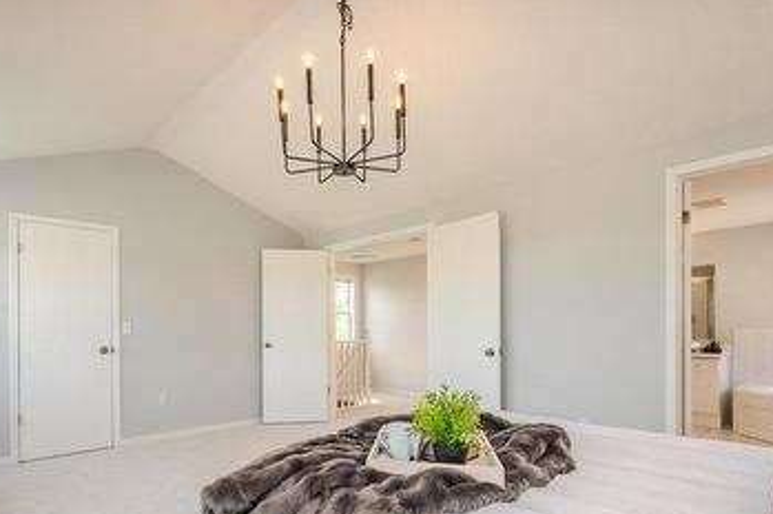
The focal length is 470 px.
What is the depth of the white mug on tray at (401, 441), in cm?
136.7
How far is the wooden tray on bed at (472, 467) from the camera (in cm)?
128.1
